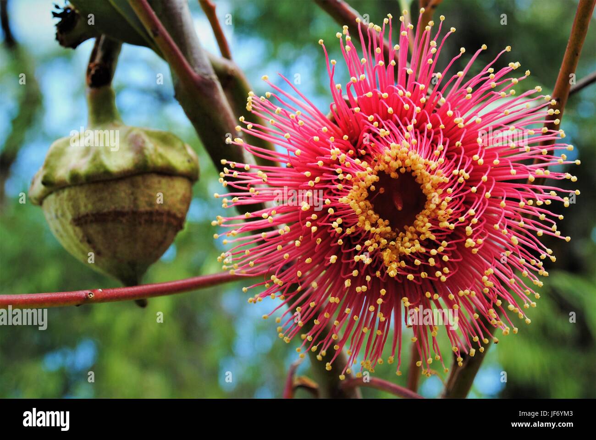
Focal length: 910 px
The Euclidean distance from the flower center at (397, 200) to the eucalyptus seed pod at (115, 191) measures 0.057 metres.
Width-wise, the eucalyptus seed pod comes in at 0.034 metres.
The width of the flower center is 0.012 metres.
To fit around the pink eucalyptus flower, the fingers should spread 0.071 metres.
